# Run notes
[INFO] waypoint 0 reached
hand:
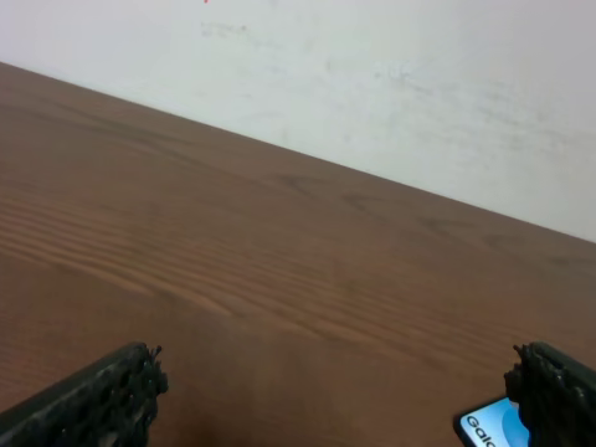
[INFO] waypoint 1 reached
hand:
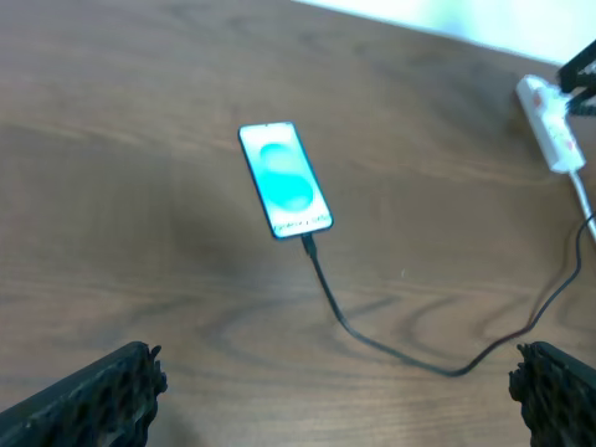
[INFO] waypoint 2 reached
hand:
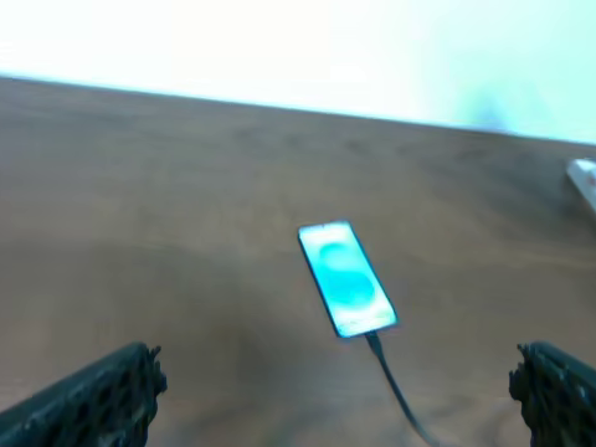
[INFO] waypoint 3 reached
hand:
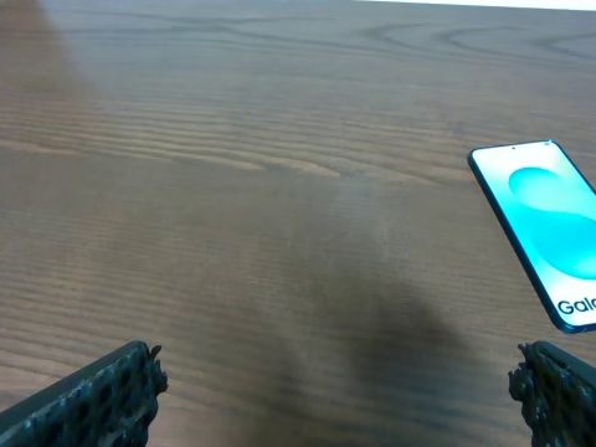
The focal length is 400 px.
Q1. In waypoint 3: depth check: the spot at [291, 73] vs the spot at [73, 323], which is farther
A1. The spot at [291, 73].

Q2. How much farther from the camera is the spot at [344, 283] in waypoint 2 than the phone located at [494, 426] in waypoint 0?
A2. 19.9 cm.

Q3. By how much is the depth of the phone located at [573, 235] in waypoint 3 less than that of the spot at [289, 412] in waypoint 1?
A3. 12.3 cm.

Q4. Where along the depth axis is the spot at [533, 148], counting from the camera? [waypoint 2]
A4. 76.9 cm.

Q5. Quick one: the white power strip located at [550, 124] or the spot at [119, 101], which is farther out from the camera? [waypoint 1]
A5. The white power strip located at [550, 124].

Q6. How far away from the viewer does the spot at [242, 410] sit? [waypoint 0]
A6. 26.0 cm.

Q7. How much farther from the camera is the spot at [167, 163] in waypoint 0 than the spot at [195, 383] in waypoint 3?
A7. 27.5 cm.

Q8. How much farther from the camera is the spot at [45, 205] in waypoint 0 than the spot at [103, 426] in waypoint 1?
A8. 29.6 cm.

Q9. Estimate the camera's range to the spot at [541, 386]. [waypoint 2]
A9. 7.9 cm.

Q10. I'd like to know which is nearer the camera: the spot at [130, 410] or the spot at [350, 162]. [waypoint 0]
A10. The spot at [130, 410].

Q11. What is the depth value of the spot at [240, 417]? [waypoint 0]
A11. 25.5 cm.

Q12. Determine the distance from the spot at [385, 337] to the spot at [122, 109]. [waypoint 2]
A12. 54.7 cm.

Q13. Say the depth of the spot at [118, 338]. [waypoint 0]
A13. 28.5 cm.

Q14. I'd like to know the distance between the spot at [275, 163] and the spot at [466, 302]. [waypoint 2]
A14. 34.3 cm.

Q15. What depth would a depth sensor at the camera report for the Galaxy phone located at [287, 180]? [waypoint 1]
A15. 48.9 cm.

